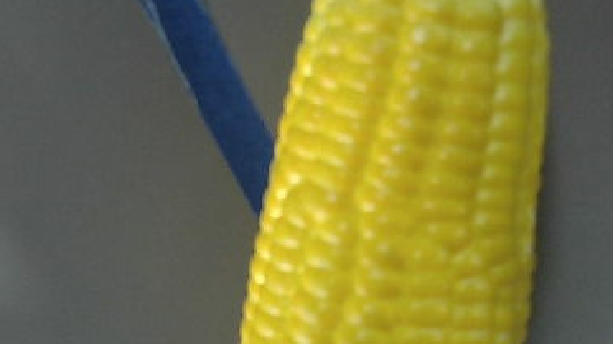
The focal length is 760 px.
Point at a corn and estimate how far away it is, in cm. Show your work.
Pixel: (388, 305)
Edges: (260, 228), (531, 267)
Apparent size = sqrt((531 - 260)^2 + (267 - 228)^2) = 274 px
True size: about 4.6 cm
Distance from the camera = focal length * true size / apparent size = 760 * 4.6 / 274 = 12.8 cm
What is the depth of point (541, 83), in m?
0.124
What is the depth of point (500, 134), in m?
0.120
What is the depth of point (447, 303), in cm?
12.1
